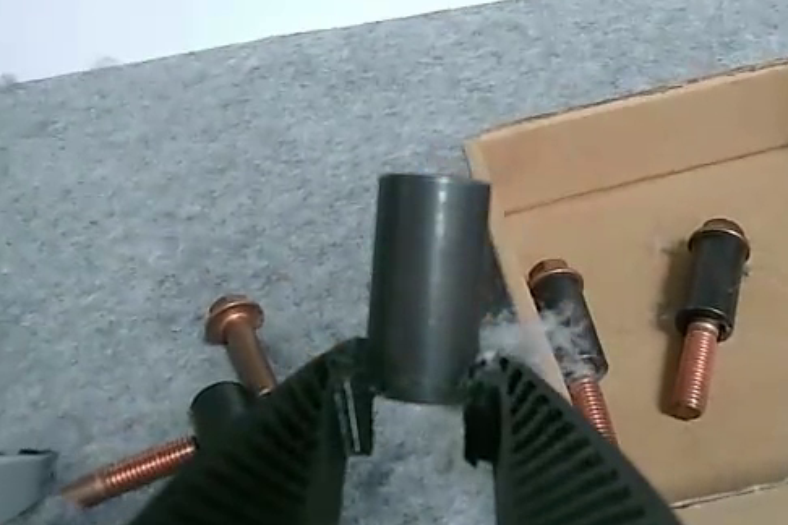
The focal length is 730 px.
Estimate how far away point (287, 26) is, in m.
0.441
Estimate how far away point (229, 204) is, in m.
0.328
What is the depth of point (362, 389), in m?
0.117
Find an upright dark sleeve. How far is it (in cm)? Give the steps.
Pixel: (427, 285)
Edges: (418, 402), (437, 176)
Apparent size = √((437 − 418)² + (402 − 176)²) = 227 px
True size ≈ 3.8 cm
Distance from the camera = focal length × true size / apparent size = 730 × 3.8 / 227 = 12.2 cm
